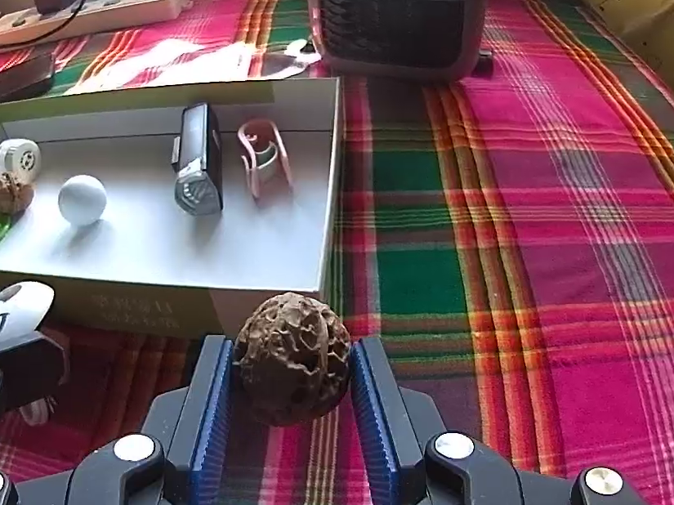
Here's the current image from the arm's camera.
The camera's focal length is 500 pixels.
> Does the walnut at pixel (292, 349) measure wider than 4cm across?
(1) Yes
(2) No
2
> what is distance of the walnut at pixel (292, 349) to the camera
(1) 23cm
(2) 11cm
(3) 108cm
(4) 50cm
2
